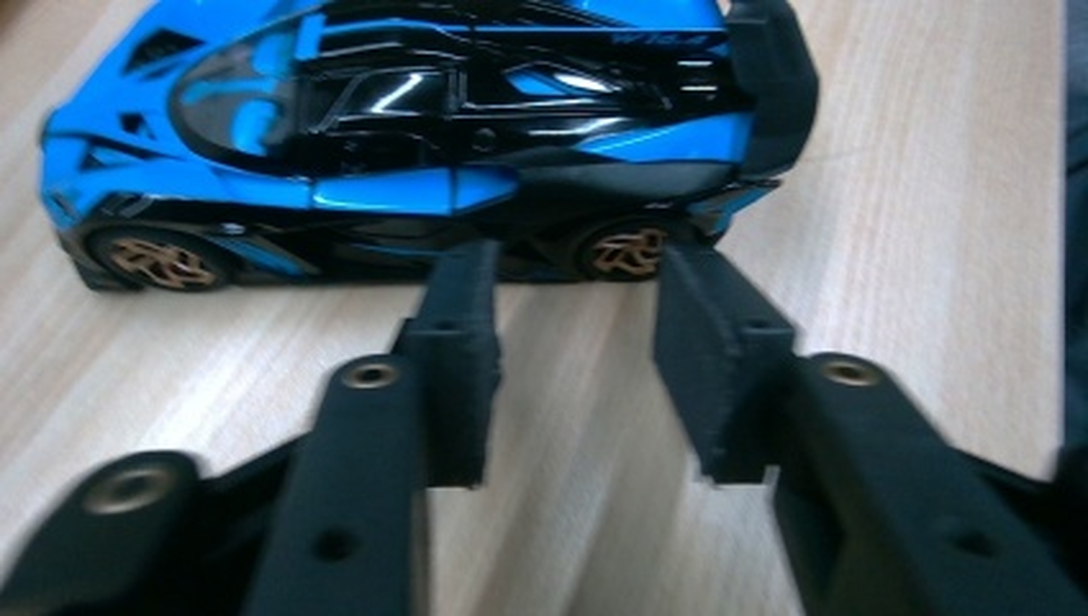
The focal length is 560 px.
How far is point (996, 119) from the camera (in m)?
0.138
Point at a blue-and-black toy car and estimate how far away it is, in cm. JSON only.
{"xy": [296, 139], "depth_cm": 9.3}
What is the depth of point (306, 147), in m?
0.093
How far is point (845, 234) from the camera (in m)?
0.122
